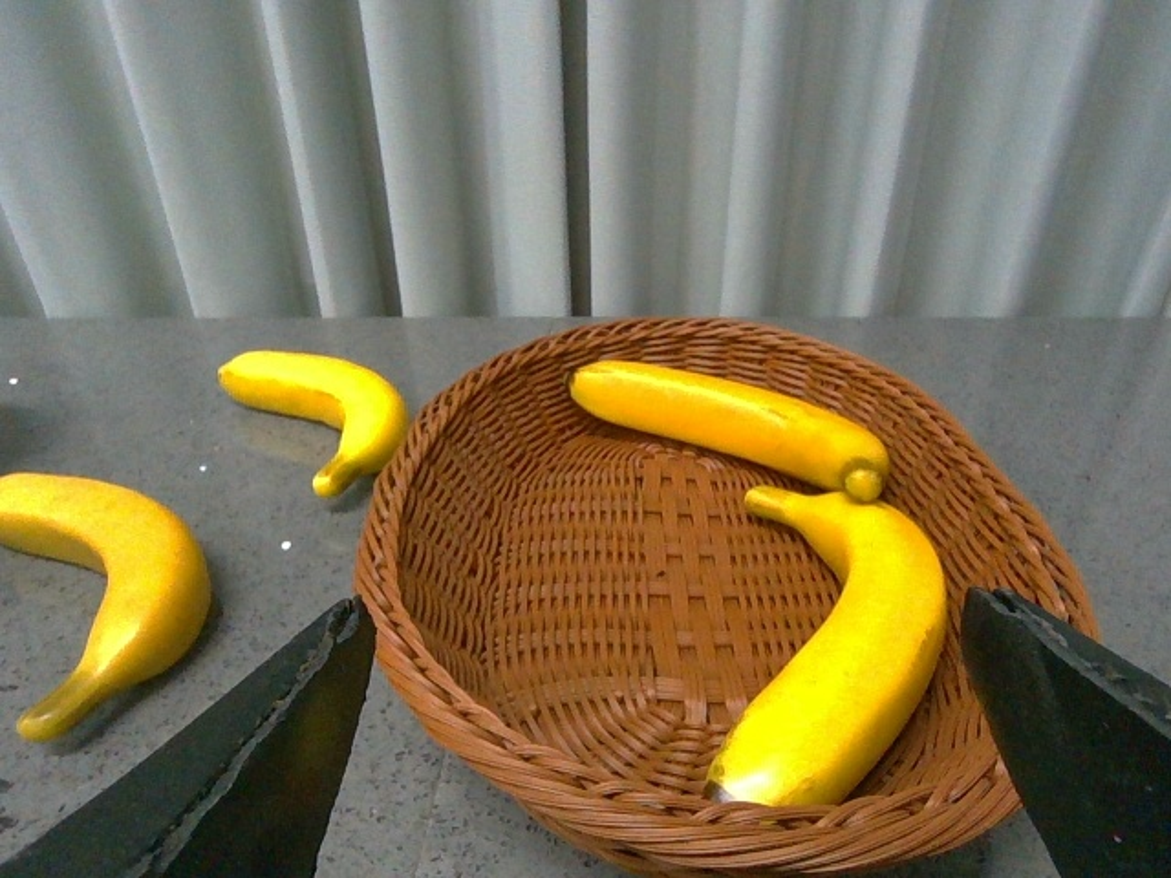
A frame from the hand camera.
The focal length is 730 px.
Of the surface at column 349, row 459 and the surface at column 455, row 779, the surface at column 455, row 779 is lower.
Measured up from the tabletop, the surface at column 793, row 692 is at 46 millimetres.
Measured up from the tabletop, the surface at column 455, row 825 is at 0 millimetres.
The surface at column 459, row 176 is 114 millimetres above the tabletop.
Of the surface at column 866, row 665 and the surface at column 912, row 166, the surface at column 866, row 665 is lower.
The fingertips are 159 millimetres off the tabletop.
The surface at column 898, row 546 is 47 millimetres above the tabletop.
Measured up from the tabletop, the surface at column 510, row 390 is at 52 millimetres.
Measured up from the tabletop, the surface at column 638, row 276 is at 30 millimetres.
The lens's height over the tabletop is 229 millimetres.
